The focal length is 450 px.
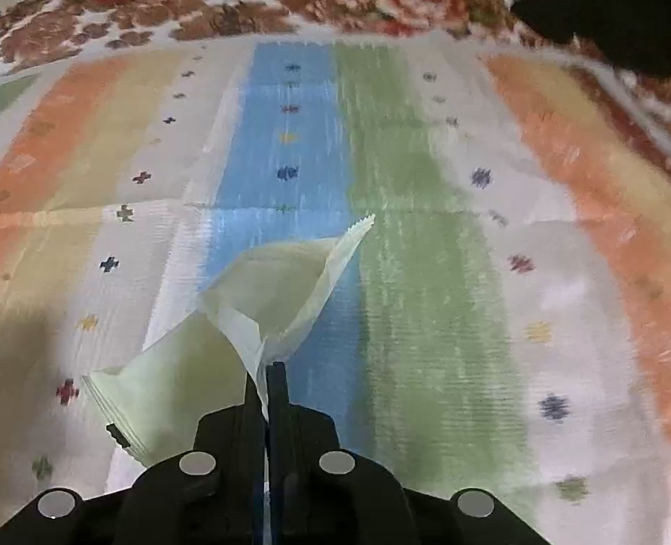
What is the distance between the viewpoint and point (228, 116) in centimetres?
47.5

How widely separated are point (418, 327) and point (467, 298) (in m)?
0.048

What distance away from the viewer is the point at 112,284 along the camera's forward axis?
12.48 inches

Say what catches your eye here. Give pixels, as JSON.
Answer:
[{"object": "pale yellow wrapper", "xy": [257, 317]}]

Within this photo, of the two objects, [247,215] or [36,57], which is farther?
[36,57]

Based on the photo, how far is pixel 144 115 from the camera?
0.482 m

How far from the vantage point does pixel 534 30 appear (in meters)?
0.697

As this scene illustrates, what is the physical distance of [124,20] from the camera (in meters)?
0.708

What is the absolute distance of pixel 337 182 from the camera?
0.400m

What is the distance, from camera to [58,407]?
0.808 ft

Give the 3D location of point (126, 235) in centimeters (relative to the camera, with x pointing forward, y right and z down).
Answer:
(35.2, -17.7, -3.2)

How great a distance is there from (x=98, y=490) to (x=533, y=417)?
10.72 inches

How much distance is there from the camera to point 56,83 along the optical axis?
567 mm

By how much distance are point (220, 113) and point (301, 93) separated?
102 mm

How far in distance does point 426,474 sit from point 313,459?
185 millimetres

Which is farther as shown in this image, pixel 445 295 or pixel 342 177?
pixel 342 177

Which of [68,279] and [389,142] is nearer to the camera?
[68,279]

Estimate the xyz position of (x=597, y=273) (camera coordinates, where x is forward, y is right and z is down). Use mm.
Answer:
(340, 228, 1)
